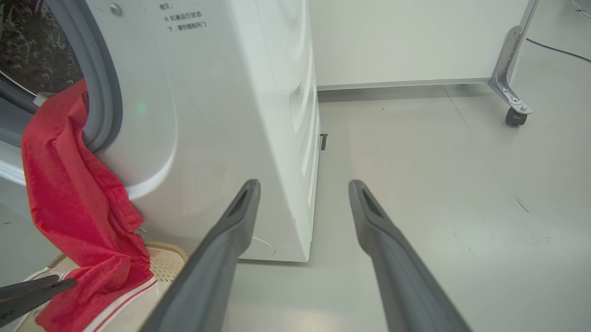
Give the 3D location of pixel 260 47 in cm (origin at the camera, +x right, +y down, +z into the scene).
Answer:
(-2.9, -12.0, 20.0)

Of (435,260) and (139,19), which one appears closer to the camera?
(139,19)

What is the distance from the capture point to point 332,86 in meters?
0.87

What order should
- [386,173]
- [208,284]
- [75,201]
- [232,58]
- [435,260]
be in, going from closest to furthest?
[208,284] → [232,58] → [75,201] → [435,260] → [386,173]

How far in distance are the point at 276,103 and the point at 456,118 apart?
0.78m

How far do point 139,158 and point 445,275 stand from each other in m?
0.55

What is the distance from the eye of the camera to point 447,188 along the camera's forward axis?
0.56 m

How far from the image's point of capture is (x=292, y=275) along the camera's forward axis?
46.8cm

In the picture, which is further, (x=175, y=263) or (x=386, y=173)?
(x=386, y=173)

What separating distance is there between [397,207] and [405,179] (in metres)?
0.11

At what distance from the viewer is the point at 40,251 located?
606 millimetres

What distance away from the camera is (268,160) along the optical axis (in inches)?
9.83

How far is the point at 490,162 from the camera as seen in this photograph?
23.58 inches

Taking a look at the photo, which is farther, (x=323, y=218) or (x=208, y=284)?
(x=323, y=218)

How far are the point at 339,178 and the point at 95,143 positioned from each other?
1.744 feet

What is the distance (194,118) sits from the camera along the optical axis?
21.8cm

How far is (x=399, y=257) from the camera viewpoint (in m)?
0.07

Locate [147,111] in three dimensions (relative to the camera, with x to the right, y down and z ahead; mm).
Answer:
(-157, -77, 244)

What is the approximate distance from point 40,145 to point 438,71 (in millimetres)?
1029

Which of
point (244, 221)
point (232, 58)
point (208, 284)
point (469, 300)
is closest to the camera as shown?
point (208, 284)

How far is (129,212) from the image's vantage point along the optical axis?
1.162ft

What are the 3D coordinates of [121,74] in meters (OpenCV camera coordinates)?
(-0.166, -0.105, 0.217)

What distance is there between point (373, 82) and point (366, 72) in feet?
0.15
